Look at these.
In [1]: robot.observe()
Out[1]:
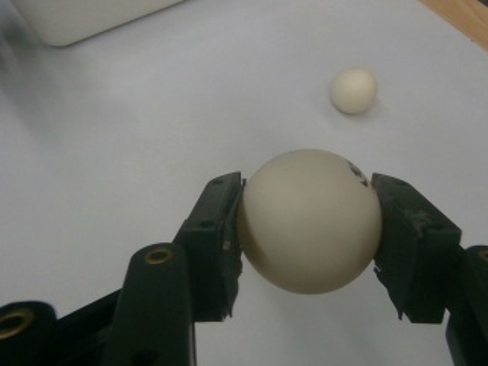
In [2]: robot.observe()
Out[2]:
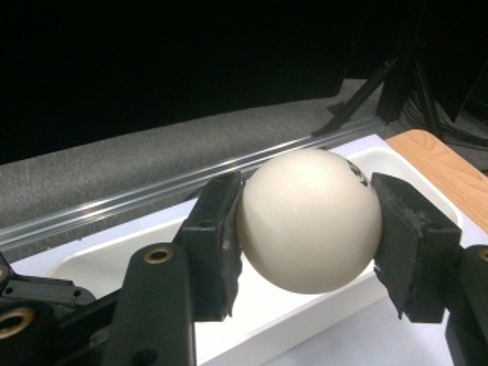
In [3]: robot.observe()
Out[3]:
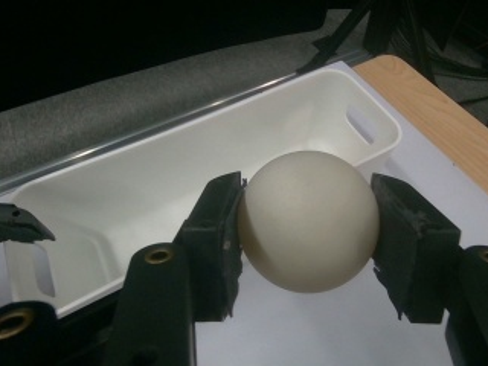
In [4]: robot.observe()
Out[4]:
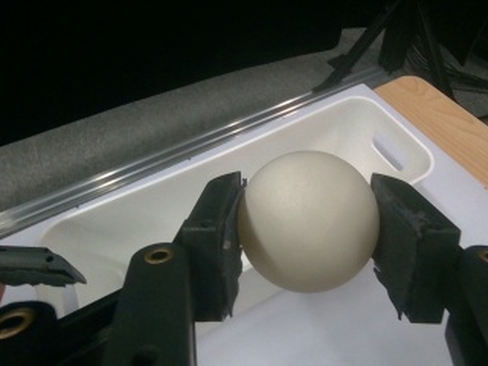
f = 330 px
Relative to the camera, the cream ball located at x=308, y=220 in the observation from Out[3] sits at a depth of 82 mm.
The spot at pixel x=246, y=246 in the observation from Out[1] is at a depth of 90 mm.
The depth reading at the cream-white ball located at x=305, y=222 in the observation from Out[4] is 82 mm.
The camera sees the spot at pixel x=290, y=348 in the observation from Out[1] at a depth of 217 mm.
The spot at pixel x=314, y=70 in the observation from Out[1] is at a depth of 322 mm.
